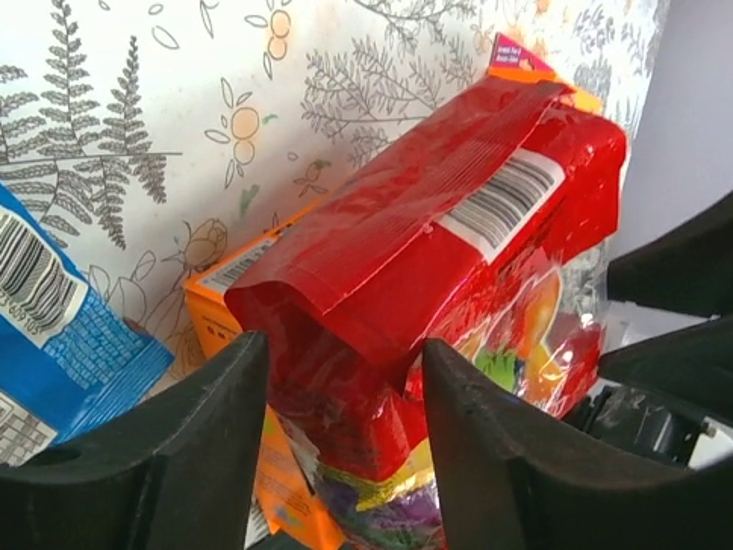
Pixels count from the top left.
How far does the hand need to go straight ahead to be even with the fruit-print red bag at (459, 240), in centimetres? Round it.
3
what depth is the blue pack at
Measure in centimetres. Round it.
14
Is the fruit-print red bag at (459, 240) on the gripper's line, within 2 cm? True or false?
False
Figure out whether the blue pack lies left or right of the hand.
left
